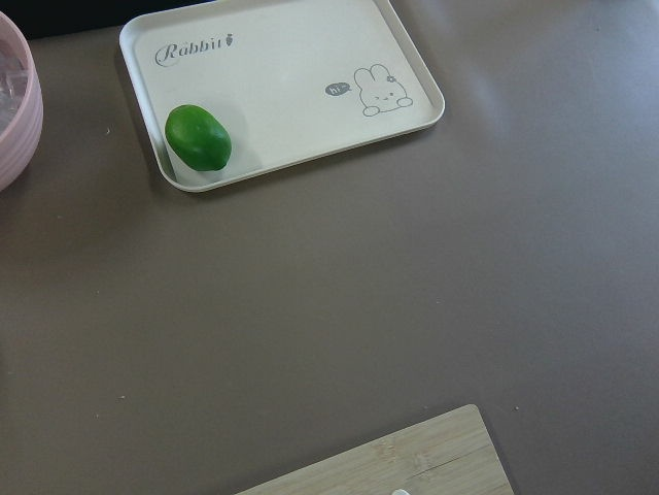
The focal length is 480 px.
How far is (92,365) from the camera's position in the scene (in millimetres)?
389

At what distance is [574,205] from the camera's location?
0.502m

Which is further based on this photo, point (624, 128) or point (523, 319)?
point (624, 128)

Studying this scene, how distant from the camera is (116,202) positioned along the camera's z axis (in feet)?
1.456

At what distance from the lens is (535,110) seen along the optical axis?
54.5cm

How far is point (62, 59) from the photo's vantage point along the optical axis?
1.621ft

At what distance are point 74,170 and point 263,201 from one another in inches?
7.02

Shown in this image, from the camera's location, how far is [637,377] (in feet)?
1.440

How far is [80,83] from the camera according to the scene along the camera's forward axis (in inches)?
19.13

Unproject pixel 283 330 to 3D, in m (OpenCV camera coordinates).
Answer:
(-0.040, 0.070, 0.418)

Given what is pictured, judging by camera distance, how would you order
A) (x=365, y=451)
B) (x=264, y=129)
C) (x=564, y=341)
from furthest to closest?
(x=264, y=129) > (x=564, y=341) > (x=365, y=451)

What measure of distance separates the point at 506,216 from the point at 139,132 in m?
0.377

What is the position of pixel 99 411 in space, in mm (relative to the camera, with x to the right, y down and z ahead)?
(-182, 127, 377)

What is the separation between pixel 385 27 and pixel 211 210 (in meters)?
0.303

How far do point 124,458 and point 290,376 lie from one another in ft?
0.462

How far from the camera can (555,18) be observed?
60.6 centimetres

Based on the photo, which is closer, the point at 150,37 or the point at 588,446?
the point at 588,446

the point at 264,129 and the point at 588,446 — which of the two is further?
the point at 264,129

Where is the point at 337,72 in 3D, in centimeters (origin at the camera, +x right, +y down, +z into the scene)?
(0.8, -19.4, 52.5)

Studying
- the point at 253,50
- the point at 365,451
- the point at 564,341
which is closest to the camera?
the point at 365,451

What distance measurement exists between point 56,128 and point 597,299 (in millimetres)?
551

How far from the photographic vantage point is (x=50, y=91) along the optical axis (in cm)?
47.9

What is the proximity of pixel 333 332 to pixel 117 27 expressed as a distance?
15.86 inches
